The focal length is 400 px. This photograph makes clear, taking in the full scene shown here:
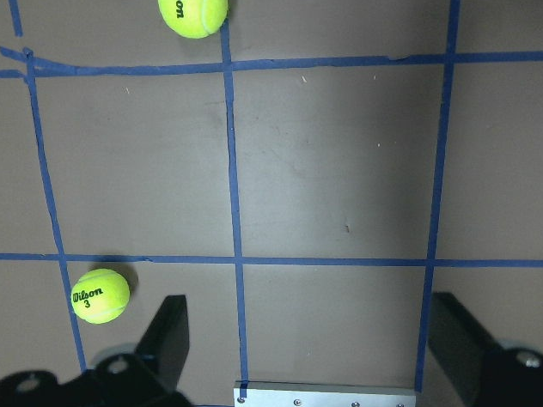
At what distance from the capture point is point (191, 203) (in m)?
0.494

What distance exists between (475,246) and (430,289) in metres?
0.076

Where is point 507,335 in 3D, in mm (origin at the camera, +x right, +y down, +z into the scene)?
(300, 168, 505)

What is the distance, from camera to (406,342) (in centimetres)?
52.2

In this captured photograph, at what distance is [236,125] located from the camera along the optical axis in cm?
46.0

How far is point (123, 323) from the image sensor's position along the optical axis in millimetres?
559

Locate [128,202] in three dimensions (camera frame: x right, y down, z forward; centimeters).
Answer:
(-17.8, -0.2, 50.3)

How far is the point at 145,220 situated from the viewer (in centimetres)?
50.7

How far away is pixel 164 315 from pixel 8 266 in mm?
536

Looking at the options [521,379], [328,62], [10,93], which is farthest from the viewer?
[10,93]

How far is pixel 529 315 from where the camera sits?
0.494 meters

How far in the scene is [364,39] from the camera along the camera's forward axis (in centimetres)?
41.8

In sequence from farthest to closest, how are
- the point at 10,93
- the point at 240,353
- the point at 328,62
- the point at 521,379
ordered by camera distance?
the point at 240,353
the point at 10,93
the point at 328,62
the point at 521,379

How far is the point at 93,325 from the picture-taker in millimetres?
566

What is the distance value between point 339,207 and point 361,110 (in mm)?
115

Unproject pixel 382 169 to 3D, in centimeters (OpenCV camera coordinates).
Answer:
(12.7, -3.9, 45.8)

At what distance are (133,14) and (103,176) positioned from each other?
7.49 inches

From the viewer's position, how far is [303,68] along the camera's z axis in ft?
1.422

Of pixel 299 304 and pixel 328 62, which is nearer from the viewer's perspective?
pixel 328 62

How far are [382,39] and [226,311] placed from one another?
380 millimetres

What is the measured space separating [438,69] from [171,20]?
0.276 meters

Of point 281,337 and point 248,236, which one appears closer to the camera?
point 248,236

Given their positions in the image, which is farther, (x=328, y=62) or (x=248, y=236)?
(x=248, y=236)
